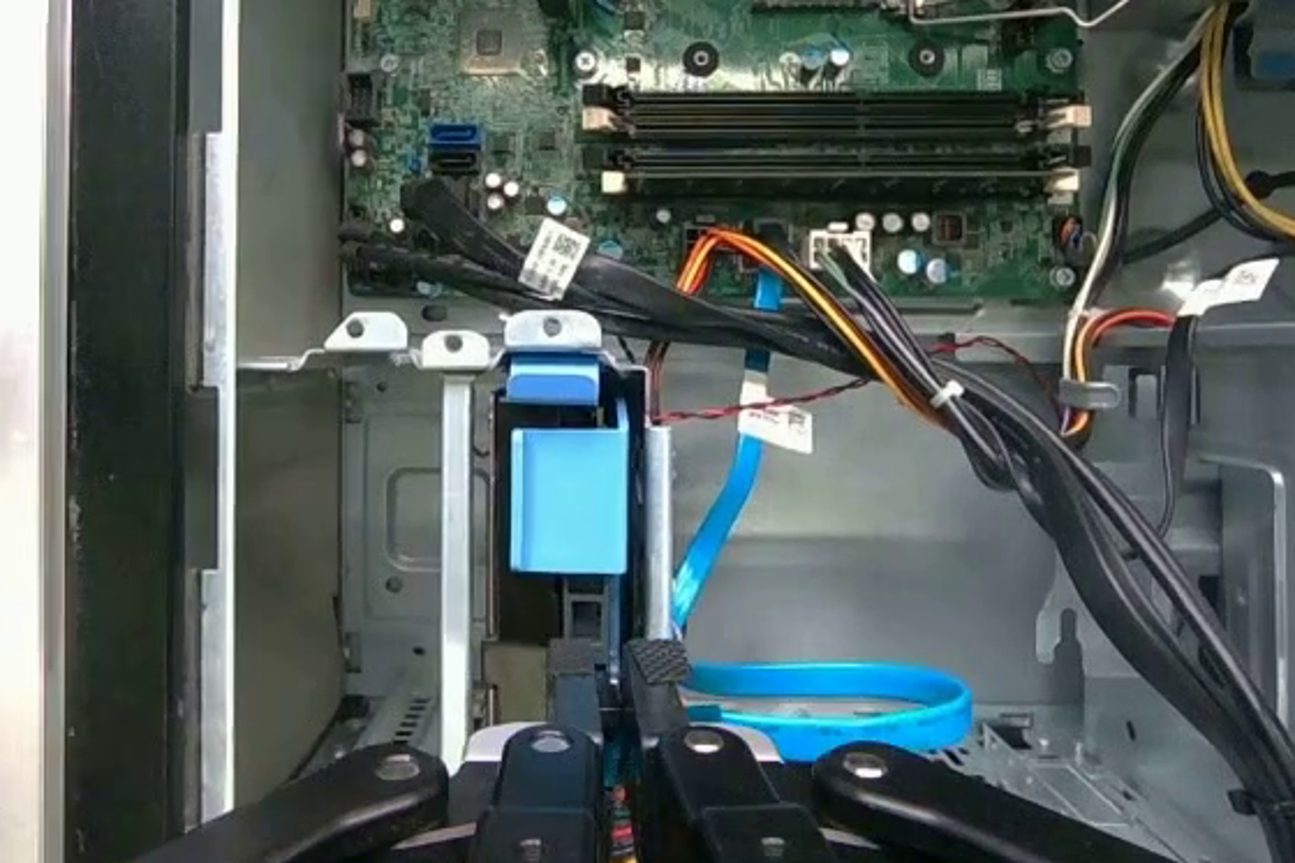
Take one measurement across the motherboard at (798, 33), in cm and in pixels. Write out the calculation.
Actual size ≈ 24.2 cm
Edge pixels: (348, 33), (1076, 33)
Size in pixels = 1076 − 348 = 728 px
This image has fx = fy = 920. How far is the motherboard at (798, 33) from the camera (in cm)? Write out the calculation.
Distance = focal length × actual size ÷ size in pixels = 920 × 24.2 ÷ 728 = 30.6 cm
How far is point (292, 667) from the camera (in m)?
0.259
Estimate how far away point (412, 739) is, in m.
0.275
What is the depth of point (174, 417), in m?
0.154
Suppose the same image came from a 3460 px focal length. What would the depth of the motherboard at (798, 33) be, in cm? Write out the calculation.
Distance = focal length × actual size ÷ size in pixels = 3460 × 24.2 ÷ 728 = 115.0 cm
